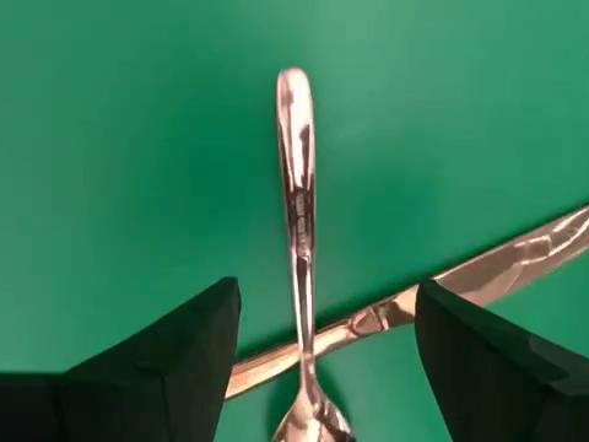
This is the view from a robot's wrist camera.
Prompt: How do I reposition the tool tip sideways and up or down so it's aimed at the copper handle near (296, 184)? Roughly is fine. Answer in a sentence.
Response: Centering the claw on the copper handle near (296, 184) means moving it 1 cm left and 2 cm up.

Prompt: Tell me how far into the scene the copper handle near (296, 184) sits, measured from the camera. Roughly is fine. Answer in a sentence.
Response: The camera depth at the copper handle near (296, 184) is 12 cm.

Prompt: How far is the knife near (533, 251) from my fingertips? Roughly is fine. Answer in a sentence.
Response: The Euclidean distance from the gripper fingertips to the knife near (533, 251) is 8 cm.

